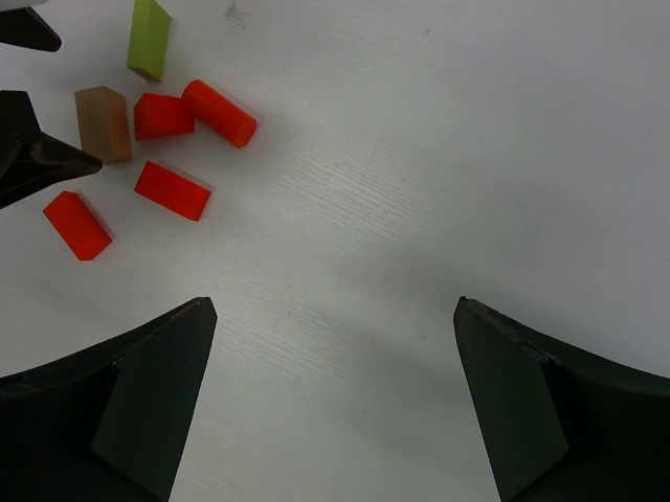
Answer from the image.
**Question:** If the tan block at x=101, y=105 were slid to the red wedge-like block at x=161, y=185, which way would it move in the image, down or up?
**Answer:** down

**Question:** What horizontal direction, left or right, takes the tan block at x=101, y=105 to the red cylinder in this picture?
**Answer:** right

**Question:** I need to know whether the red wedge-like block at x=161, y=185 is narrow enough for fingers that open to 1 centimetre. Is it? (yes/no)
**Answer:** no

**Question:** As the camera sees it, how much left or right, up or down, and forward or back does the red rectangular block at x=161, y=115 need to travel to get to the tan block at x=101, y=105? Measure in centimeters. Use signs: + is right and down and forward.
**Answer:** [-4.2, -0.6, -0.5]

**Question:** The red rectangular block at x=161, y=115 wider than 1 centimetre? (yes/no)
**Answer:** yes

